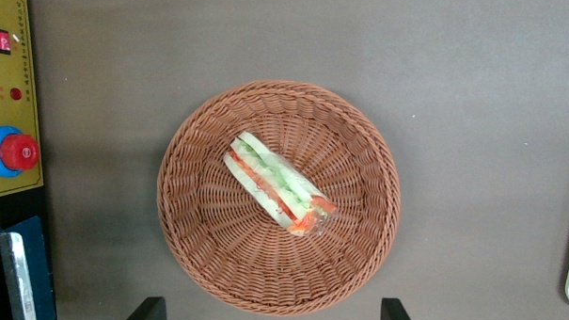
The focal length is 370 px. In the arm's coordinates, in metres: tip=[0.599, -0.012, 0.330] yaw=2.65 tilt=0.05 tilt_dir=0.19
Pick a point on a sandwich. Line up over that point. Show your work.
Sandwich: pixel (277, 184)
Where the gripper would land: (297, 198)
Error right in the picture ≈ -0.022 m
Error up in the picture ≈ 0.011 m
Picture right, in the arm's axes = (cos(yaw), sin(yaw)) = (cos(2.65), sin(2.65)) = (-0.882, 0.472)
Picture up, in the arm's axes = (-sin(yaw), cos(yaw)) = (-0.472, -0.882)
Move = error right × picture right + error up × picture up = -0.022 × (-0.882, 0.472) + 0.011 × (-0.472, -0.882) = (0.014, -0.020) m
Target = tip + move = (0.599, -0.012) + (0.014, -0.020) = (0.613, -0.032) m
Length of the move = √(0.014² + (-0.020)²) = 0.024 m
Lined up before the move (within 0.02 m)? 0.024 ≥ 0.02, so no
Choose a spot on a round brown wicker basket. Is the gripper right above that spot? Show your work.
Round brown wicker basket: pixel (188, 229)
Where the gripper would land: (297, 198)
Error right in the picture ≈ -0.145 m
Error up in the picture ≈ -0.061 m
Picture right, in the arm's axes = (cos(yaw), sin(yaw)) = (cos(2.65), sin(2.65)) = (-0.882, 0.472)
Picture up, in the arm's axes = (-sin(yaw), cos(yaw)) = (-0.472, -0.882)
Move = error right × picture right + error up × picture up = -0.145 × (-0.882, 0.472) + (-0.061) × (-0.472, -0.882) = (0.157, -0.015) m
Target = tip + move = (0.599, -0.012) + (0.157, -0.015) = (0.756, -0.027) m
Length of the move = √(0.157² + (-0.015)²) = 0.158 m
Lined up (within 0.02 m)? 0.158 ≥ 0.02, so no
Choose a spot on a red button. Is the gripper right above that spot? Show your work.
Red button: pixel (14, 144)
Where the gripper would land: (297, 198)
Error right in the picture ≈ -0.311 m
Error up in the picture ≈ 0.053 m
Picture right, in the arm's axes = (cos(yaw), sin(yaw)) = (cos(2.65), sin(2.65)) = (-0.882, 0.472)
Picture up, in the arm's axes = (-sin(yaw), cos(yaw)) = (-0.472, -0.882)
Move = error right × picture right + error up × picture up = -0.311 × (-0.882, 0.472) + 0.053 × (-0.472, -0.882) = (0.249, -0.194) m
Target = tip + move = (0.599, -0.012) + (0.249, -0.194) = (0.848, -0.206) m
Length of the move = √(0.249² + (-0.194)²) = 0.316 m
Lined up (within 0.02 m)? 0.316 ≥ 0.02, so no
